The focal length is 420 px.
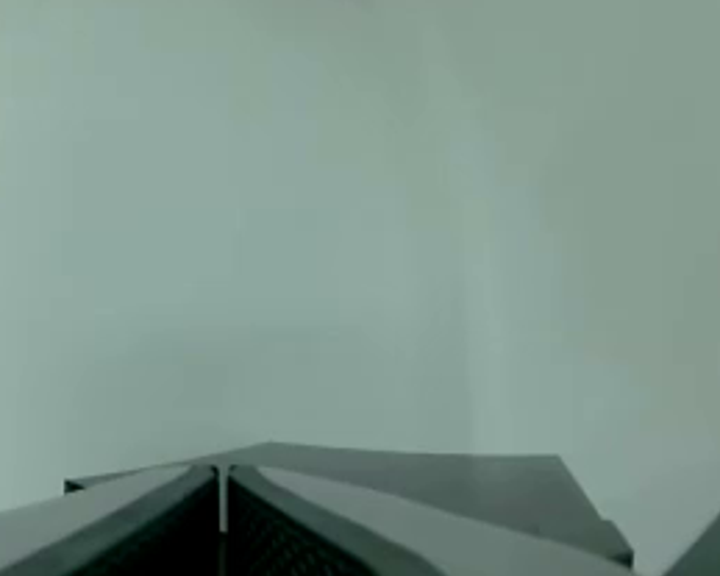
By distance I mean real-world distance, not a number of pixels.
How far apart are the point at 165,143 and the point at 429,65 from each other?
21.71 inches

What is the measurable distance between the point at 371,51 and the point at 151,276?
740 millimetres

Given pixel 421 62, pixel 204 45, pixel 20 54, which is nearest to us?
pixel 20 54

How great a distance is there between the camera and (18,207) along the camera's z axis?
0.49 m

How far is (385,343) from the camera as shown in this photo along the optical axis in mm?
778

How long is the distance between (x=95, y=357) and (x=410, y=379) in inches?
21.45

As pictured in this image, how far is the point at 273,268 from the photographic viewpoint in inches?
27.32

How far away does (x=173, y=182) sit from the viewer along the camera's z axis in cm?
63.0

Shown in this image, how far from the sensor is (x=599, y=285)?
59.9cm

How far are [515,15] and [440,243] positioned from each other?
17.19 inches

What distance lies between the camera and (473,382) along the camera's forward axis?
0.70 meters

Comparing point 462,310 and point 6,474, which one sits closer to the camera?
point 6,474

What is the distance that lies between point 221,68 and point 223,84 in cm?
4.1

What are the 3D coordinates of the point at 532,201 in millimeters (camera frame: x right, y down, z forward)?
(283, -135, 691)

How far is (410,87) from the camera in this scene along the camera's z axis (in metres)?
0.86

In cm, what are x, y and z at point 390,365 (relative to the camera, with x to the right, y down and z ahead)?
(5.7, 14.0, 77.5)

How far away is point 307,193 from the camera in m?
0.76

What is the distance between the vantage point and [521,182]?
2.320ft

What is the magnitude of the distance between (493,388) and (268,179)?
0.52 meters

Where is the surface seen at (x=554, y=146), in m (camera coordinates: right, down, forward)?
(0.314, -0.215, 0.655)

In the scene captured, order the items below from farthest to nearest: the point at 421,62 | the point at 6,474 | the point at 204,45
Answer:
the point at 421,62, the point at 204,45, the point at 6,474

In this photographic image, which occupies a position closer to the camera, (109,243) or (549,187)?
(109,243)
